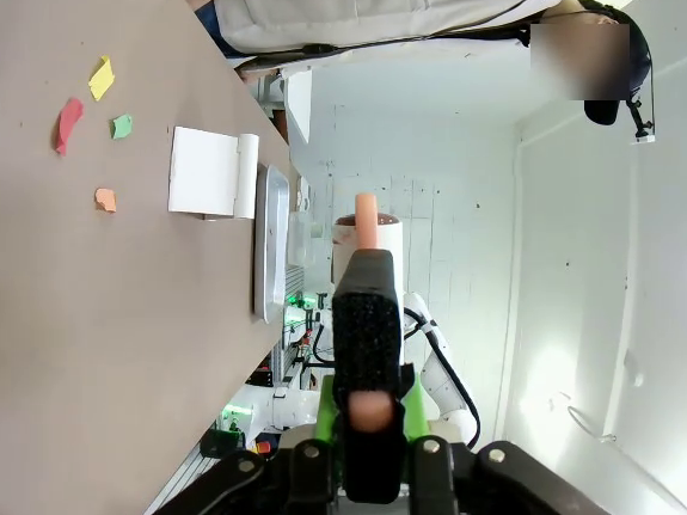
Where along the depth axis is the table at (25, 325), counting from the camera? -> Approximately 0.24 metres.
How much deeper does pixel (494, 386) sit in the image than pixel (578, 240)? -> Approximately 1.08 metres.
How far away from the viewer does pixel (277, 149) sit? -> Approximately 1.14 metres.
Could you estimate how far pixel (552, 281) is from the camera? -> Approximately 3.02 metres.
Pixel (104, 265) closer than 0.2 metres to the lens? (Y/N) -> N.
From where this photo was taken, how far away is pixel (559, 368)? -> Approximately 2.76 metres.
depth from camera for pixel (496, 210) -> Approximately 3.75 metres.
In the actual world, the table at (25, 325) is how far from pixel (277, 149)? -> Approximately 0.96 metres.
